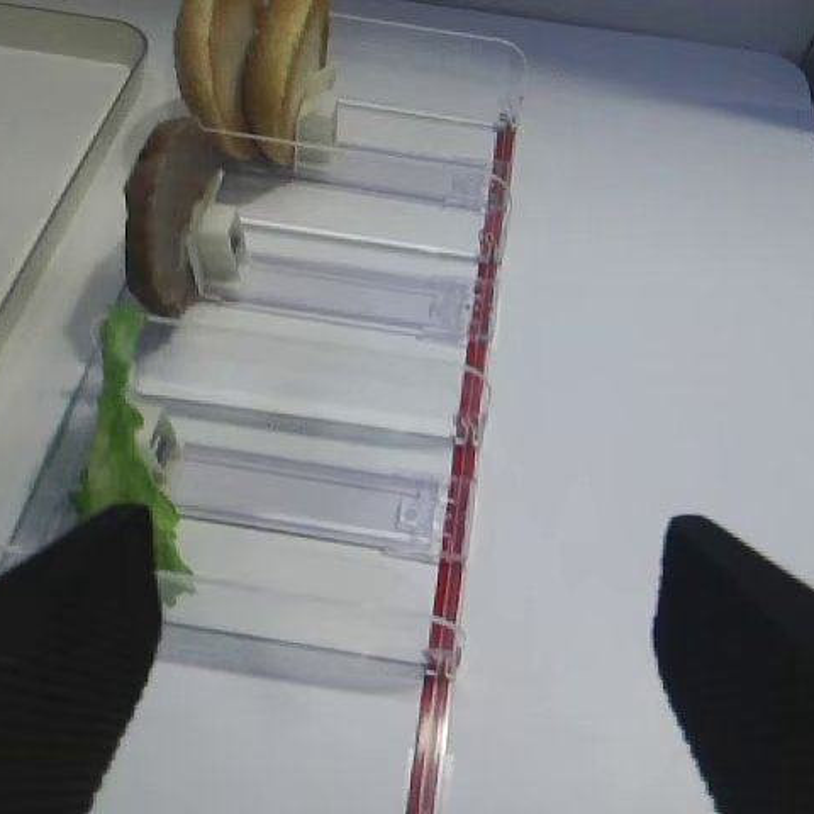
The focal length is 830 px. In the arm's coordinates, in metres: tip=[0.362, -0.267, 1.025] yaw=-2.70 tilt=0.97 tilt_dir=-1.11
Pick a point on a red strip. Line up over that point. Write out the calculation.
Red strip: at (455, 541)
Spot straight below the gripper: (429, 787)
Offset right in the picture ≈ 0.012 m
Offset up in the picture ≈ 0.097 m
Picture right, in the arm's axes = (cos(yaw), sin(yaw)) = (cos(-2.70), sin(-2.70)) = (-0.904, -0.427)
Picture up, in the arm's axes = (-sin(yaw), cos(yaw)) = (0.427, -0.904)
Move = offset right · picture right + offset up · picture up = 0.012 · (-0.904, -0.427) + 0.097 · (0.427, -0.904) = (0.031, -0.093) m
Goal = tip + move = (0.362, -0.267) + (0.031, -0.093) = (0.393, -0.360) m
Length of the move = √(0.031² + (-0.093)²) = 0.098 m
Lined up before the move (within 0.02 m)? 0.098 ≥ 0.02, so no
